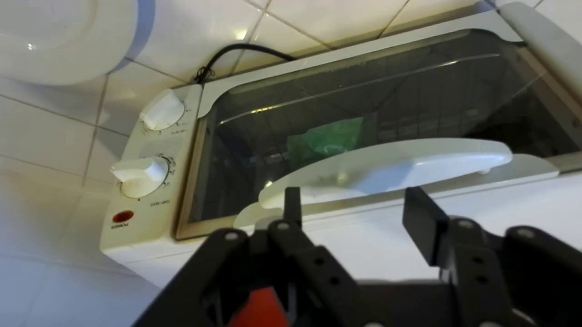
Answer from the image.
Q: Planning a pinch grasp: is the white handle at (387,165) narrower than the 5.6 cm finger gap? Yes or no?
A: Yes.
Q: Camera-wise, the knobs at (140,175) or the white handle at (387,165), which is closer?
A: white handle
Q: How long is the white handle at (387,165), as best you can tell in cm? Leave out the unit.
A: 14.3
